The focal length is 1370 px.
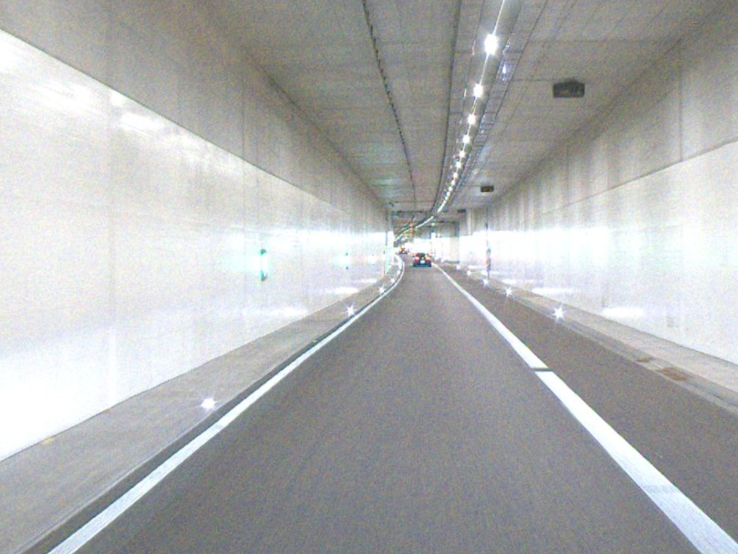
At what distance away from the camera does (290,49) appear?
2373 centimetres

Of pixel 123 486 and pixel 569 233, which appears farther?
pixel 569 233

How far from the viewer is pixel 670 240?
24.5 metres

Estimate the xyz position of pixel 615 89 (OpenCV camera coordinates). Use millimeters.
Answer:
(5419, -3922, 29900)

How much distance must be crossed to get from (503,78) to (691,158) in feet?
17.1

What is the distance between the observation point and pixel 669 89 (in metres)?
24.6

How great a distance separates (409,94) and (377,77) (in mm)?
3118

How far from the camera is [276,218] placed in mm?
28215

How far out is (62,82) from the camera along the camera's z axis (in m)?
11.9

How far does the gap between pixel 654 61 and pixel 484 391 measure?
11561 millimetres

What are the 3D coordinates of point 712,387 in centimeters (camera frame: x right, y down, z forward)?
(415, 127, 1644)

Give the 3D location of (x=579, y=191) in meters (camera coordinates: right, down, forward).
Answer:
(6.18, -2.39, 40.03)

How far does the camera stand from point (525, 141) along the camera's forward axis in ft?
142

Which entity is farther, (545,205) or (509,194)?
(509,194)

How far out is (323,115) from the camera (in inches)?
1370

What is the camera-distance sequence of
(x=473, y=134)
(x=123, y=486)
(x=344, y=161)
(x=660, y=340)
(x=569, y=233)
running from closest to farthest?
(x=123, y=486), (x=660, y=340), (x=473, y=134), (x=569, y=233), (x=344, y=161)

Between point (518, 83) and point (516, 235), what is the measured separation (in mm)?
40869

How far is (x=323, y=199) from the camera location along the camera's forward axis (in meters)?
40.1

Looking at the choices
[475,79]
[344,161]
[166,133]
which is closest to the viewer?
[166,133]

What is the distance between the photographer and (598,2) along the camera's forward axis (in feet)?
64.4

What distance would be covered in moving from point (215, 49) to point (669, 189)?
896cm

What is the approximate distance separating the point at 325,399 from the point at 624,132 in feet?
56.8

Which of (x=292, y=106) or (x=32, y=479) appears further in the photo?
(x=292, y=106)
